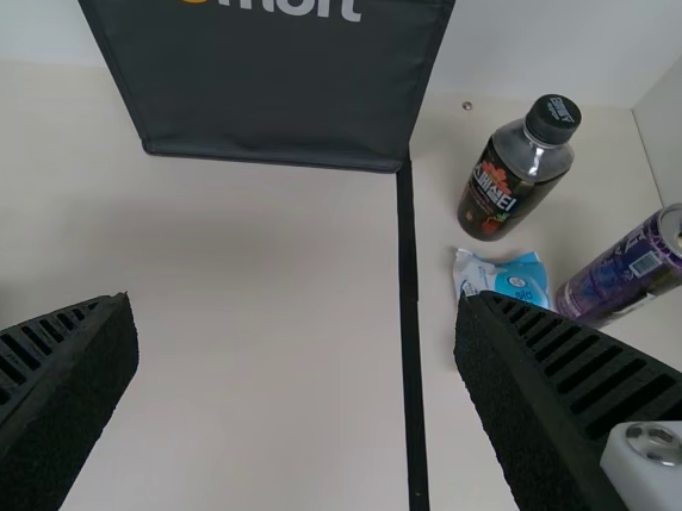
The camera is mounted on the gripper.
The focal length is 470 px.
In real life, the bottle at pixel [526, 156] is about 163 millimetres long.
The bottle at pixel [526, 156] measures 69 millimetres across.
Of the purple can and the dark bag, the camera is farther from the dark bag.
